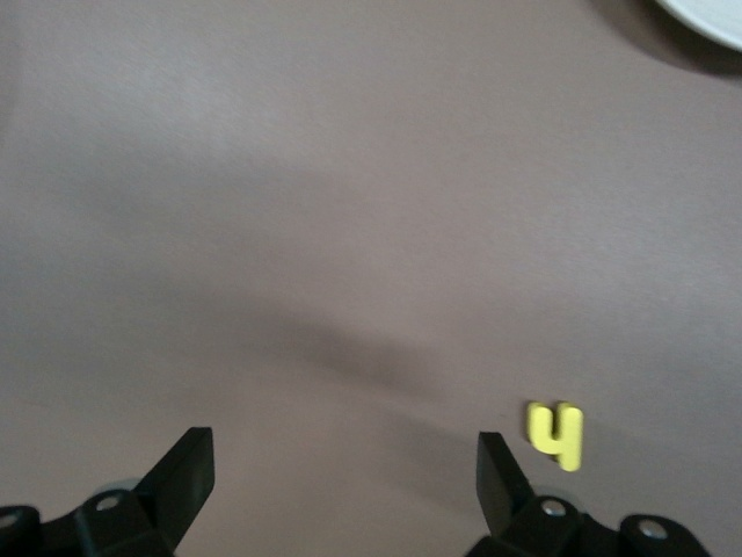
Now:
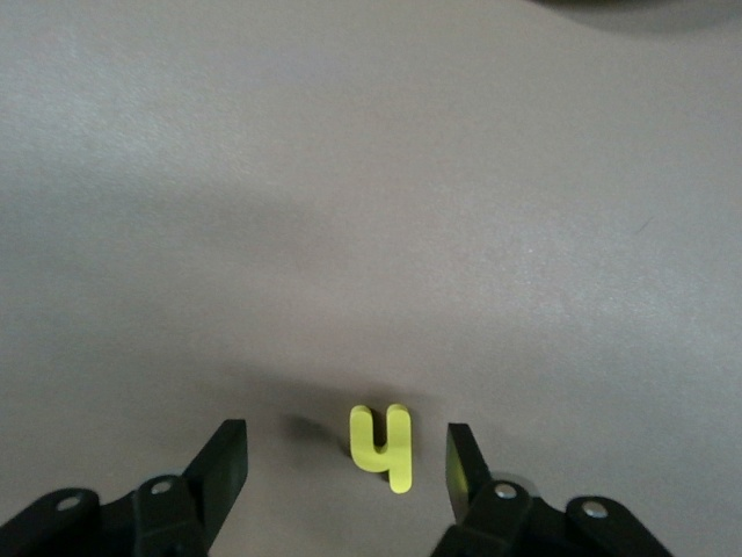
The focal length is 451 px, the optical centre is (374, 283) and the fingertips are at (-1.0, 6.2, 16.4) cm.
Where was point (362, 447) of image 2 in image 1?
[541, 434]
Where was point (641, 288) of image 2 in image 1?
out of view
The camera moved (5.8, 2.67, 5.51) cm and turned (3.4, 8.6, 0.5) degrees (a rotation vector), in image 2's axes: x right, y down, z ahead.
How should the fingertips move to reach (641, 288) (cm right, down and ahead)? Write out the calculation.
In image 1: out of view, so can't triangulate
Depth by eye ≈ 17.8 cm
Right of the camera ≈ 10.7 cm
Down from the camera ≈ 0.2 cm
Offset = (right, down, depth) − fingertips = (10.7, 0.2, 17.8) − (-1.0, 6.2, 16.4) = (11.7, -6.0, 1.4) cm
Between the fingers? no
